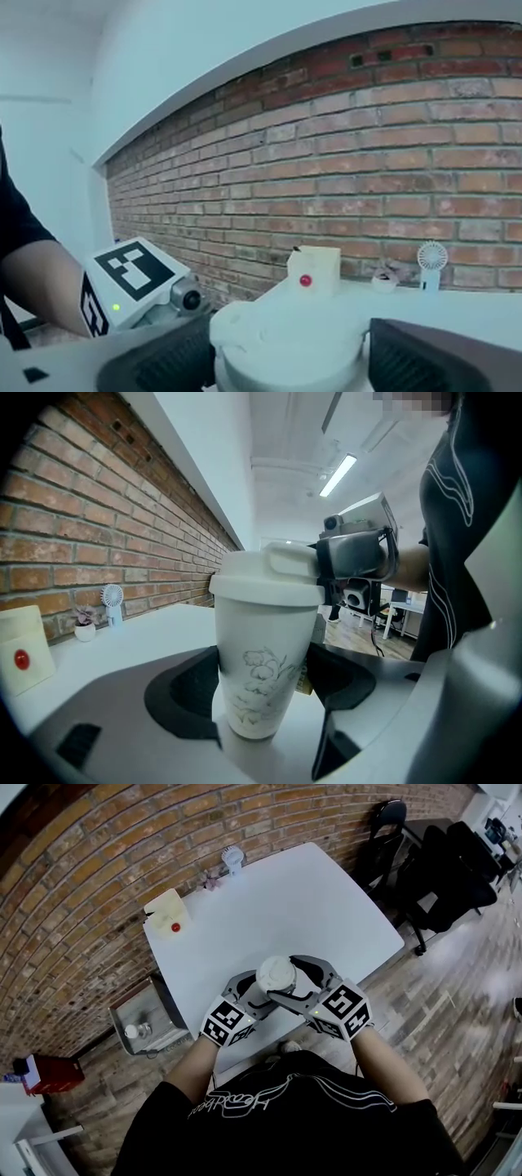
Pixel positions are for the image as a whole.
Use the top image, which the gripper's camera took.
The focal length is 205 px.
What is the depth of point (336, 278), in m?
0.517
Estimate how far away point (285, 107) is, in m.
0.605
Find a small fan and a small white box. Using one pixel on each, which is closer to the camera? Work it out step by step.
Small fan: at (432, 258), depth ≈ 42.4 cm
Small white box: at (314, 265), depth ≈ 49.3 cm
Comparison: 42.4 < 49.3
Closer to the camera: small fan
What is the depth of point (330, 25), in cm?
39.3
